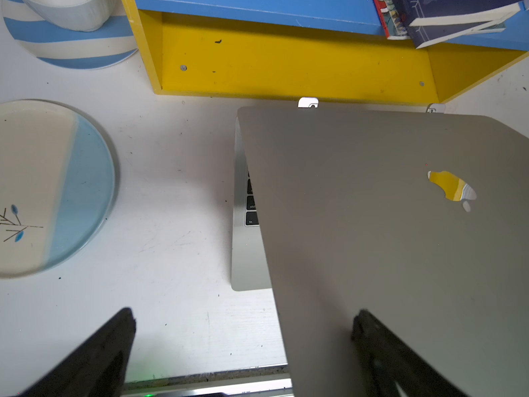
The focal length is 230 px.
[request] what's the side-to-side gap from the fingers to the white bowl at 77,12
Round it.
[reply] 21 cm left
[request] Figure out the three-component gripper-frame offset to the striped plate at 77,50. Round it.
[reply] 24 cm left, 11 cm up, 32 cm forward
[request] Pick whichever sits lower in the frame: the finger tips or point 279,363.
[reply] point 279,363
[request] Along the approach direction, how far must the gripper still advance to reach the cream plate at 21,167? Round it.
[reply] 21 cm
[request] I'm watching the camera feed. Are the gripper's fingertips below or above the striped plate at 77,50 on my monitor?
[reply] below
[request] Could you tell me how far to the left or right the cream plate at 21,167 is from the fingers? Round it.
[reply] 28 cm left
